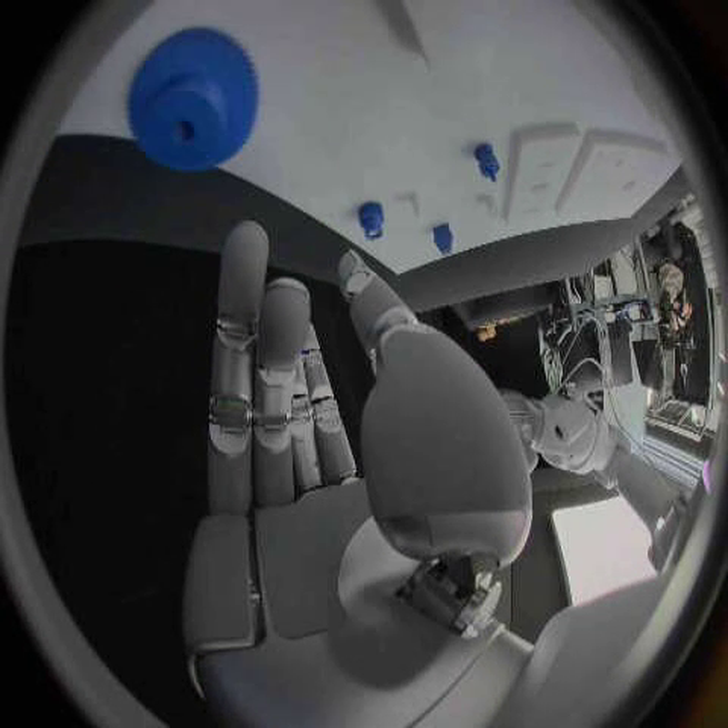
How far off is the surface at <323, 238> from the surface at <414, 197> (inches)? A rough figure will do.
~4 inches
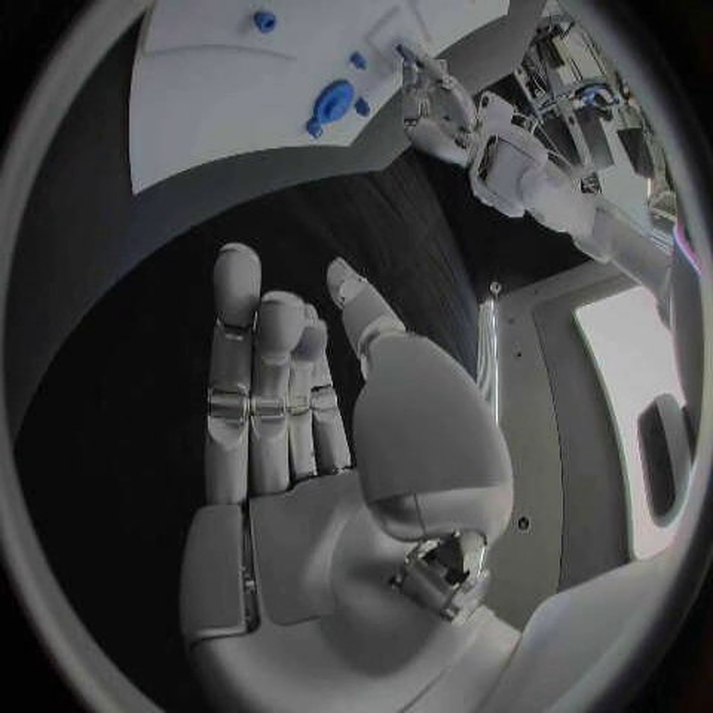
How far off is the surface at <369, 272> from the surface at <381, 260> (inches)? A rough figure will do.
~6 inches
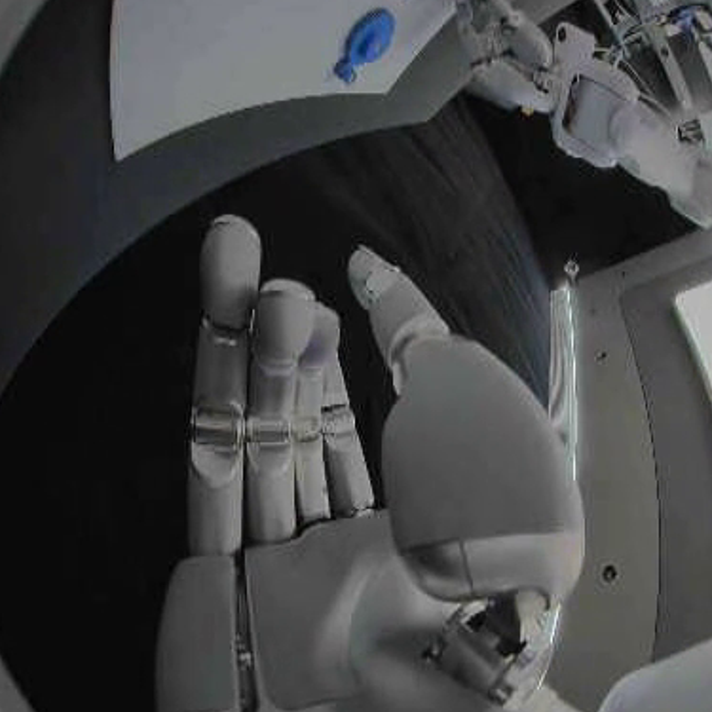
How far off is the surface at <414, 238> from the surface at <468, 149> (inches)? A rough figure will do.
~48 inches
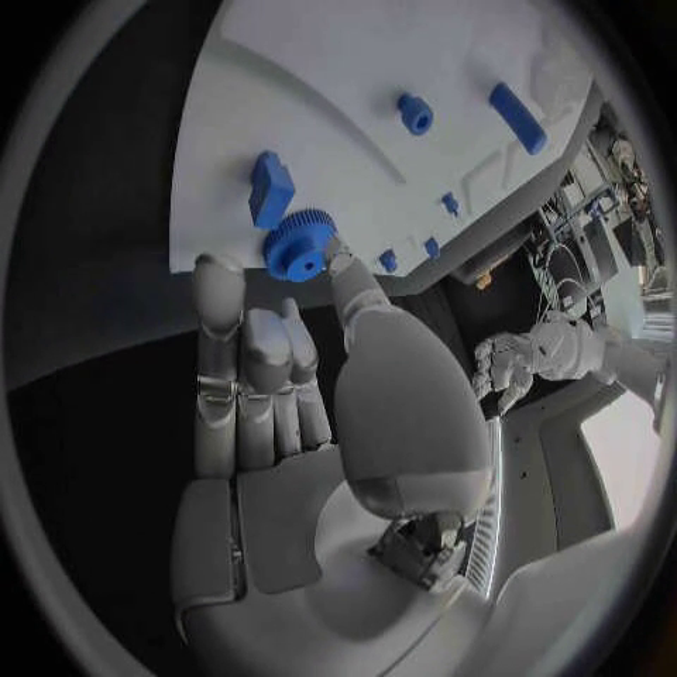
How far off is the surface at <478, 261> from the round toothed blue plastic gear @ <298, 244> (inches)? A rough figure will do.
~63 inches
